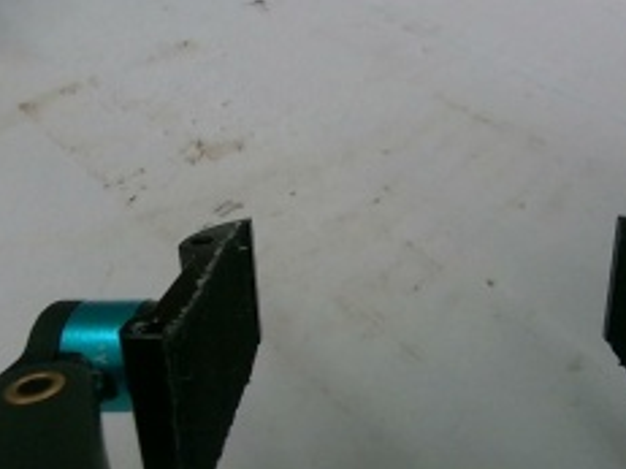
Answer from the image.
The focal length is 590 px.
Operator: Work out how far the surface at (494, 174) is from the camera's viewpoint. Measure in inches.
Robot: 7.5
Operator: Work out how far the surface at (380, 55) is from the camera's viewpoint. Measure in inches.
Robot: 9.7
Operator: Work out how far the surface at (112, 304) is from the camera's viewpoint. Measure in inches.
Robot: 3.3
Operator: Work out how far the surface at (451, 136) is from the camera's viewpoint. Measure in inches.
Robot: 8.1
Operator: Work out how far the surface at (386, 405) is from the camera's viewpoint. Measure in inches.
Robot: 5.3
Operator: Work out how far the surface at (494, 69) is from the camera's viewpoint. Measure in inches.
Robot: 9.4
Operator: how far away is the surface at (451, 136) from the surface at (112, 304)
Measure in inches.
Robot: 6.0
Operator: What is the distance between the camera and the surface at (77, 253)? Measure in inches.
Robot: 6.8
